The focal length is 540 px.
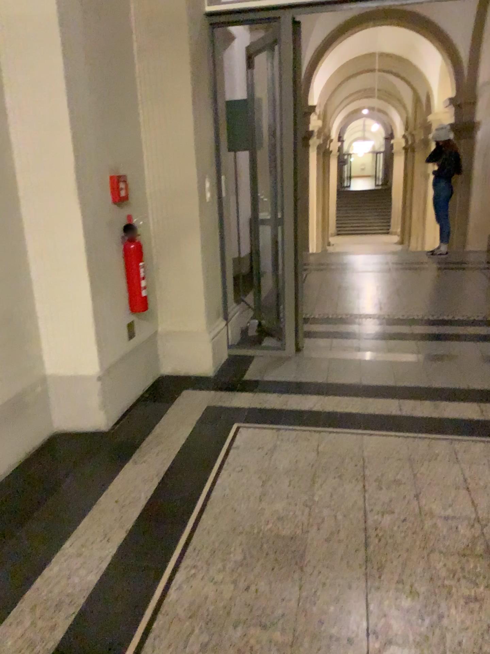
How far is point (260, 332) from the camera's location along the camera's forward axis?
427cm

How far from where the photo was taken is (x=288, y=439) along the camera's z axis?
2.59m

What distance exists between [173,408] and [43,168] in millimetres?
1384

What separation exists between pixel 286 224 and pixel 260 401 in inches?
49.6

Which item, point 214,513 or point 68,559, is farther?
point 214,513

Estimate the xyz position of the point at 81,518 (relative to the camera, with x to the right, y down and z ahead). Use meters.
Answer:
(-0.61, 0.75, 2.03)

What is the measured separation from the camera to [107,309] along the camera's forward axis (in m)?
2.78

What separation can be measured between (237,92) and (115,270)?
2.08m

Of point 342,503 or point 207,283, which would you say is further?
point 207,283

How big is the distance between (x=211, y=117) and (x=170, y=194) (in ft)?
1.88

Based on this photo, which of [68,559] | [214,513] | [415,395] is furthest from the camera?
[415,395]

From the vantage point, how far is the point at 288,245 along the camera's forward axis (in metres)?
3.75

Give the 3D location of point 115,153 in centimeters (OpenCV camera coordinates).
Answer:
(-68, -87, 283)

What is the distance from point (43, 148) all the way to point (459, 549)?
2324 millimetres

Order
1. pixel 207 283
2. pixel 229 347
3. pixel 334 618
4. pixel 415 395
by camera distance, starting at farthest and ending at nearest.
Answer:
1. pixel 229 347
2. pixel 207 283
3. pixel 415 395
4. pixel 334 618

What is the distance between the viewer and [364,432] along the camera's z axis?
8.66ft

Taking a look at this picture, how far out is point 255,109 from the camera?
14.3ft

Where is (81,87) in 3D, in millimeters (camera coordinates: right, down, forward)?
(-731, -1048, 2428)

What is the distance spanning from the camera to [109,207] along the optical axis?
277 cm

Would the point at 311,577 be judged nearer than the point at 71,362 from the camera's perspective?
Yes

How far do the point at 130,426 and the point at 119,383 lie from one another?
0.27m

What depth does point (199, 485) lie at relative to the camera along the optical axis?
2.23 meters

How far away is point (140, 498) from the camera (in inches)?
84.8
